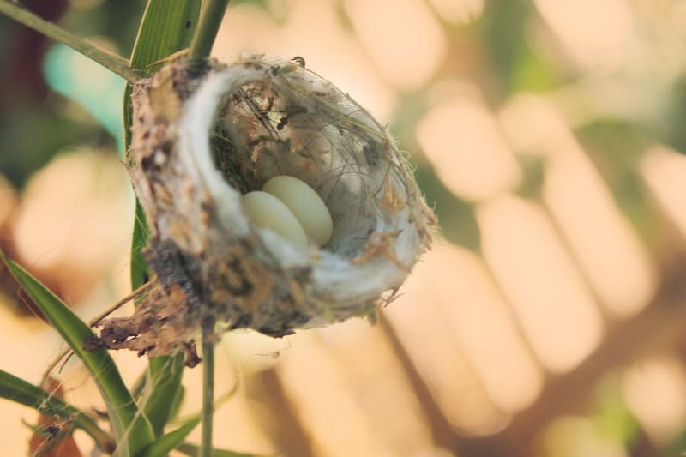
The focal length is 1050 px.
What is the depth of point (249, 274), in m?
0.128
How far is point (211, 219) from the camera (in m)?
0.126
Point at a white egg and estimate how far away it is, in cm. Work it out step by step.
Pixel: (303, 207)
Edge pixels: (275, 176), (330, 237)
Apparent size = √((330 - 275)² + (237 - 176)²) = 82 px
Actual size ≈ 1.2 cm
Distance = focal length × actual size / apparent size = 1050 × 1.2 / 82 = 15.4 cm
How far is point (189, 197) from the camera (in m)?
0.127
